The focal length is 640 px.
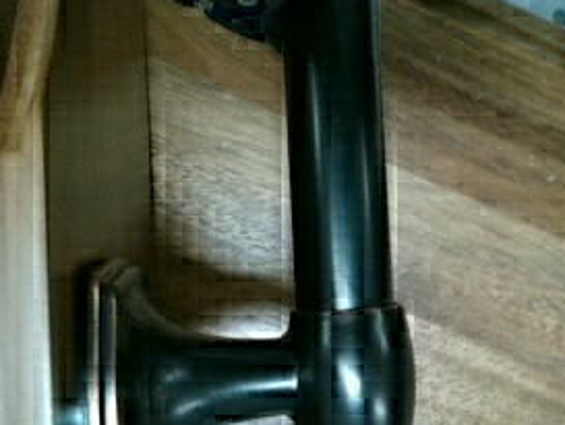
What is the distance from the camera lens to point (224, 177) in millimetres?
201

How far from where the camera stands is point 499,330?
203 millimetres

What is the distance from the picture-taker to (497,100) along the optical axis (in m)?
0.205

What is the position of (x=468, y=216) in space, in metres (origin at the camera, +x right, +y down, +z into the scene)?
(0.060, 0.001, 0.204)

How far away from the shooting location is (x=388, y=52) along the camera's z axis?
205 mm

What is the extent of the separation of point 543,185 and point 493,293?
0.039 meters

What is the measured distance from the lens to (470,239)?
8.01 inches

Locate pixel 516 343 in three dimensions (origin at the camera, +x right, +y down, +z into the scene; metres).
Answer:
(0.076, 0.042, 0.203)

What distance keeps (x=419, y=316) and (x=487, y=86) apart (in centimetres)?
7.9

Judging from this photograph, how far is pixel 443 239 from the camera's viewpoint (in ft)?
0.667

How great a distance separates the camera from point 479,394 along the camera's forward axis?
0.202 meters

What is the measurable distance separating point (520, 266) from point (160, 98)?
127 millimetres

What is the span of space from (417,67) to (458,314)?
0.081 m

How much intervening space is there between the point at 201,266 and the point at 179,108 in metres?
0.049

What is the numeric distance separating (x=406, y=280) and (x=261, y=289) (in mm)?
46

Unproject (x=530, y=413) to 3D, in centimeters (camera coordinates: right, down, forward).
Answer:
(8.0, 6.5, 20.3)

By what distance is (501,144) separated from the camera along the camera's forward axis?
0.205 metres

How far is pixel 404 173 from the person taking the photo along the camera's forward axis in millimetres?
203
